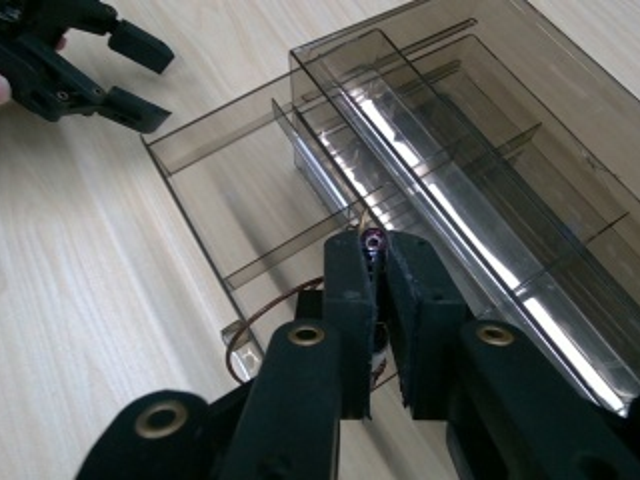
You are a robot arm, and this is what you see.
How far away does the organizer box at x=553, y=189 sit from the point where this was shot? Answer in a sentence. It's 26.4 cm away.
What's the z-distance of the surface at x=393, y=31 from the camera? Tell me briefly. 23.3 cm from the camera.
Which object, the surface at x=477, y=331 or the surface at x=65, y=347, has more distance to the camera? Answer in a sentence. The surface at x=65, y=347 is the more distant one.
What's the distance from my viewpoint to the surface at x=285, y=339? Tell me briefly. Roughly 7.1 cm from the viewpoint.
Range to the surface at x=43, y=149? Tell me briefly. Close to 31.3 cm.
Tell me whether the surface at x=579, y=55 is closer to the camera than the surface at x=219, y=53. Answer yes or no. Yes
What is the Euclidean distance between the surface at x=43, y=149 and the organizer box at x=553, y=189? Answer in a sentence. My estimate is 34.6 cm.
